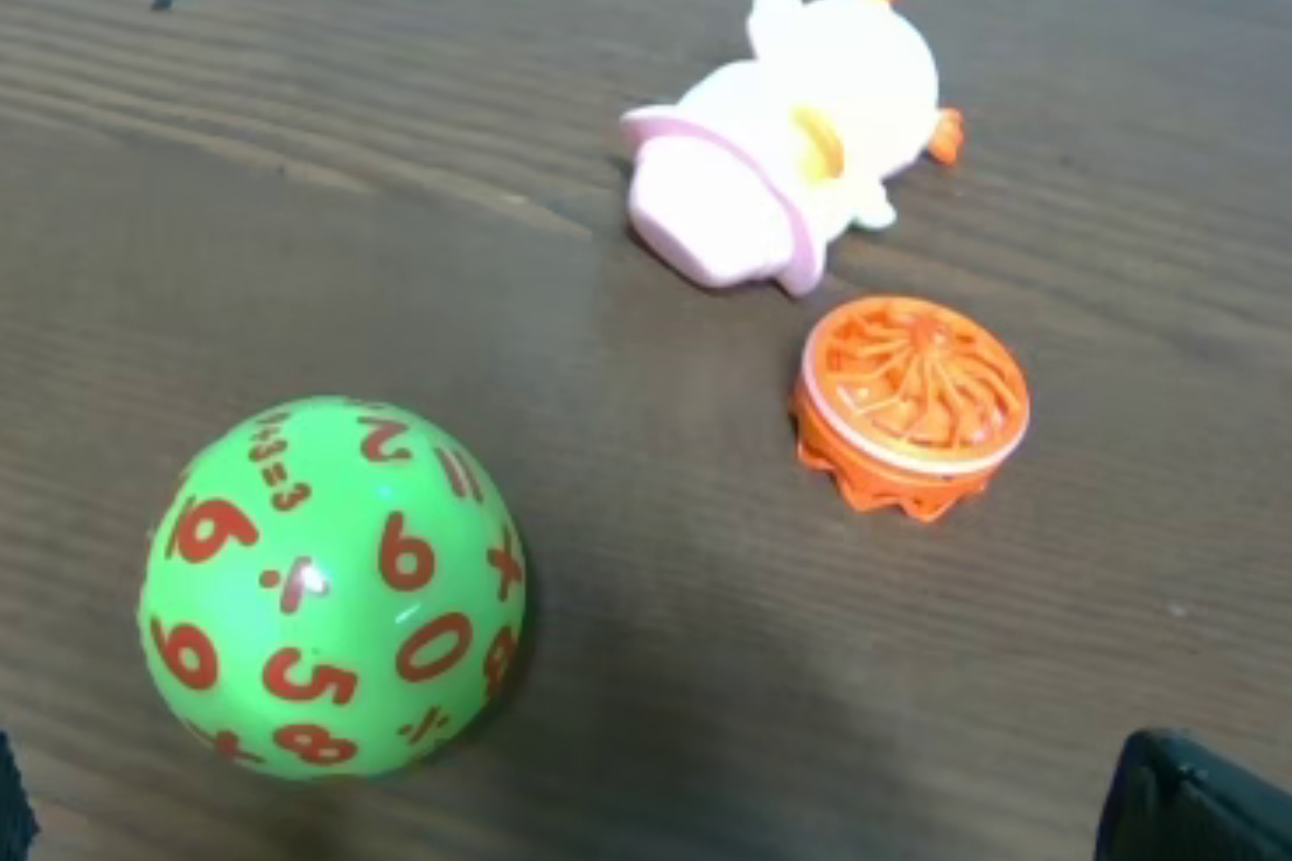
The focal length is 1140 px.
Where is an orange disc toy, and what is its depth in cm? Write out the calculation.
Position in the image: (908, 404)
Opposite edges: (798, 388), (1025, 428)
Size in pixels = √((1025 − 798)² + (428 − 388)²) = 230 px
Actual size ≈ 5.1 cm
Distance from the camera = focal length × actual size ÷ size in pixels = 1140 × 5.1 ÷ 230 = 25.3 cm
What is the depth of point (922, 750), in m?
0.23
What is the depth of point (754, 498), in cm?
26.3
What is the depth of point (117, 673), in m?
0.22
